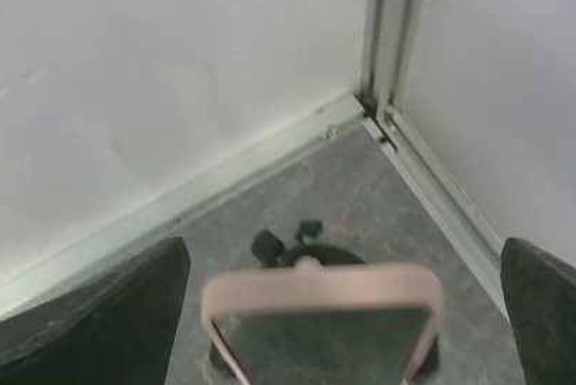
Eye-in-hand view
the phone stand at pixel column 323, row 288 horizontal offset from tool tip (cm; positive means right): -0.6
